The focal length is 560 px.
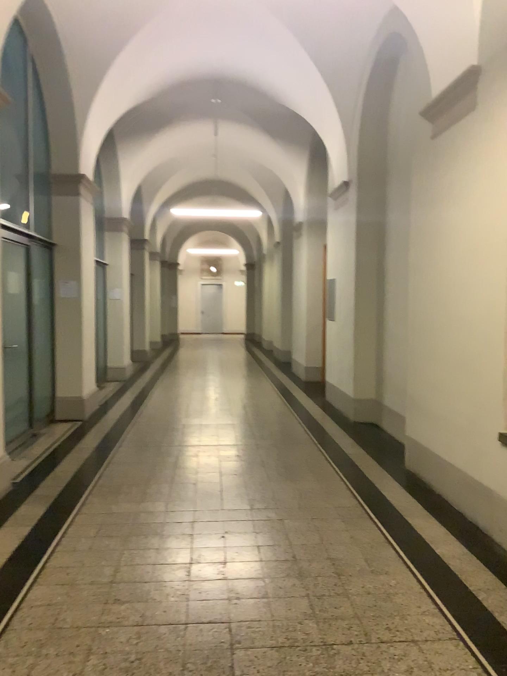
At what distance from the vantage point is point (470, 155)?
3859 mm

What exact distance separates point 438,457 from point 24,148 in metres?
4.20

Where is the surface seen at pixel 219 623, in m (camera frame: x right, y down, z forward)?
(-0.15, 1.34, 2.57)

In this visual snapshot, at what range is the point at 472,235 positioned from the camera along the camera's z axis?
3.80m

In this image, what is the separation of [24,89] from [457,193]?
3.45 metres

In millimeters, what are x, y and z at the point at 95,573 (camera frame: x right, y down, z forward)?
(-851, 1311, 3037)

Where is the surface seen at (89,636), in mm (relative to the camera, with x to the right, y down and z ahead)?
(-715, 1345, 2469)

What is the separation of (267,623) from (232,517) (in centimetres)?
127

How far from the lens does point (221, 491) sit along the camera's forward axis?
4352mm

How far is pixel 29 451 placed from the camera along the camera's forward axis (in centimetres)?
462

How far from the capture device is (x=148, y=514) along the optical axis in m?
3.87

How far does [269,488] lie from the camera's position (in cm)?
442

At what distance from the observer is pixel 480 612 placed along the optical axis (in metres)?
2.68

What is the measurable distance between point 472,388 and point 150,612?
2.45 m

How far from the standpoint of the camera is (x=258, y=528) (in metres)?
3.65

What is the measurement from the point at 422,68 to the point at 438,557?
3.79 meters

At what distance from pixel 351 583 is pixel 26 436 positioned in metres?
3.25

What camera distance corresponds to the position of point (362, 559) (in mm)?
3213
